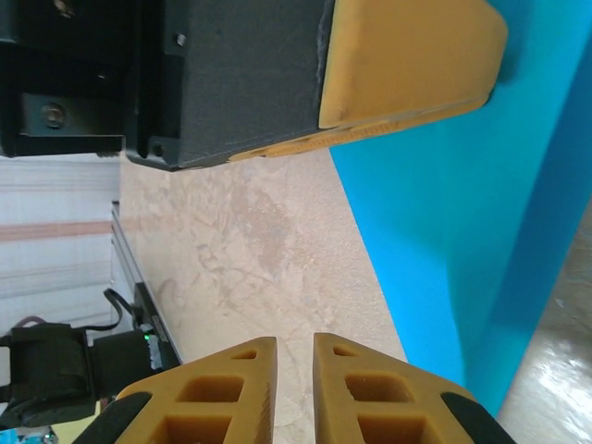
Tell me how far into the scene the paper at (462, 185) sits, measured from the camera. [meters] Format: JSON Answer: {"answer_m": 0.109}
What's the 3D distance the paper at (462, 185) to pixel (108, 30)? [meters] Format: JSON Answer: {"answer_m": 0.101}
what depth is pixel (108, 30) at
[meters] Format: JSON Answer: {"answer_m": 0.079}
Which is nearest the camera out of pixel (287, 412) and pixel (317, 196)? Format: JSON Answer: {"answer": "pixel (317, 196)"}
